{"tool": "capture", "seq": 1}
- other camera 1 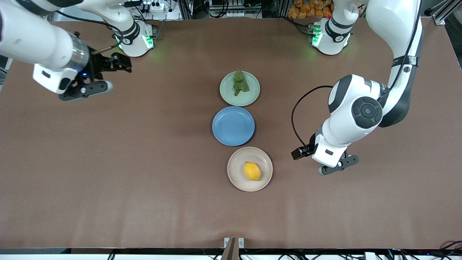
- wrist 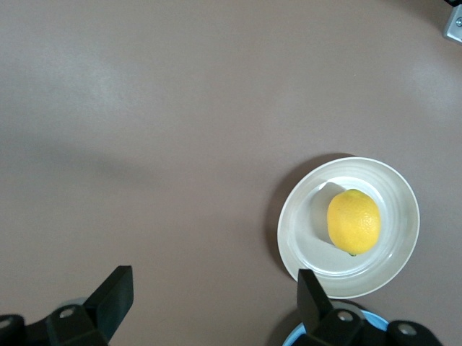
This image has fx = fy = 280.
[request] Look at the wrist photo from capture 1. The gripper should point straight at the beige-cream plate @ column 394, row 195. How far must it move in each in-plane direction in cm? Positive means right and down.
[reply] +22.9, -1.6
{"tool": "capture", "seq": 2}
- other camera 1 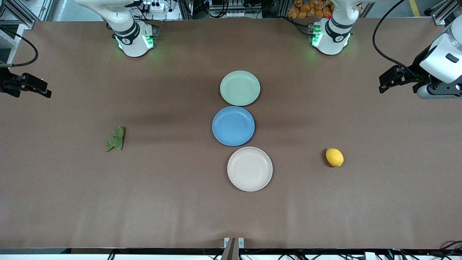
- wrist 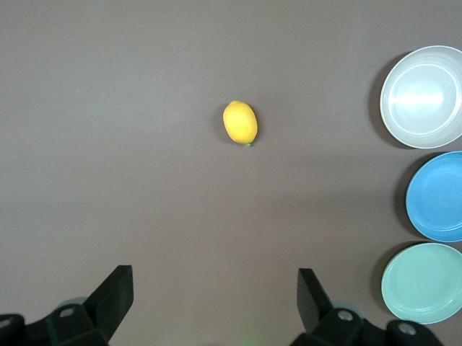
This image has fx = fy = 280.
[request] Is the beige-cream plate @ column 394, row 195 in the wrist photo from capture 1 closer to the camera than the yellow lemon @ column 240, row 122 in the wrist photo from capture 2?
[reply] yes
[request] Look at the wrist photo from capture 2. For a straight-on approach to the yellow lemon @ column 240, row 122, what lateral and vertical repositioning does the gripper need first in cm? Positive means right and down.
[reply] +2.4, -13.1
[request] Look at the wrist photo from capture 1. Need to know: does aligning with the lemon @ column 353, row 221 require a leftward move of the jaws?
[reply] no
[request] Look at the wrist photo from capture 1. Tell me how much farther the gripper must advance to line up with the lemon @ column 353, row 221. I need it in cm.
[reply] 16.7
